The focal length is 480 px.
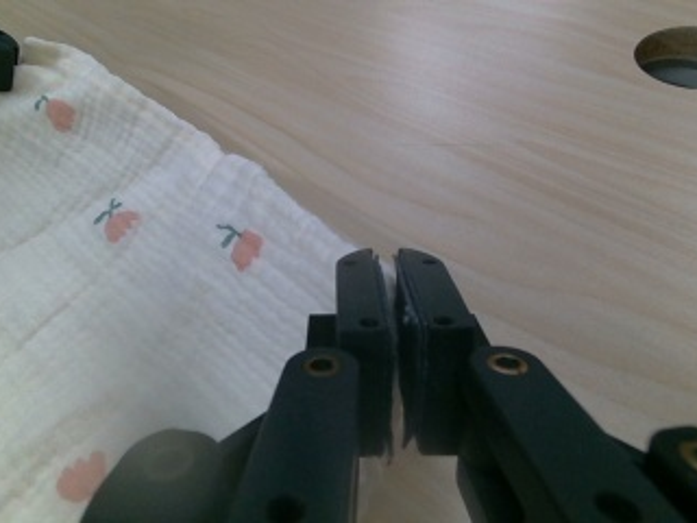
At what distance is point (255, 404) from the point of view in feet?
0.482

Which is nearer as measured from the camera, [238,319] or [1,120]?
[238,319]

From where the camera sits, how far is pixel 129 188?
0.217 meters

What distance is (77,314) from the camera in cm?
18.6

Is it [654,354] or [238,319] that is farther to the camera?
[238,319]

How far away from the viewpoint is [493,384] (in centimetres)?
6.6

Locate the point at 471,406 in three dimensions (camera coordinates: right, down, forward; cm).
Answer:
(1.8, 2.2, 7.0)

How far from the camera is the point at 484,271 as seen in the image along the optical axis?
0.172 meters

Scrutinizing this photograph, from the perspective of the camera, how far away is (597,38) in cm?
23.9

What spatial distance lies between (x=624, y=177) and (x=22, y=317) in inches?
9.72

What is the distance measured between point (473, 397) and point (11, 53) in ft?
0.871

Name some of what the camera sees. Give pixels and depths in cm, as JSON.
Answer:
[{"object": "cloth", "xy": [101, 284], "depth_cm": 19.2}]

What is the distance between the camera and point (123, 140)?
0.738 feet

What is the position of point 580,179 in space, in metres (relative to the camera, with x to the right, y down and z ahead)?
(0.093, -0.033, 0.190)

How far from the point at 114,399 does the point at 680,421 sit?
178mm

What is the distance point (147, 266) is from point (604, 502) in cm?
18.1

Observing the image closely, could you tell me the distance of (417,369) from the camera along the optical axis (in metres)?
0.080

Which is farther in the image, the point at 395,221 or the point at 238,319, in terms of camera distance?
the point at 395,221
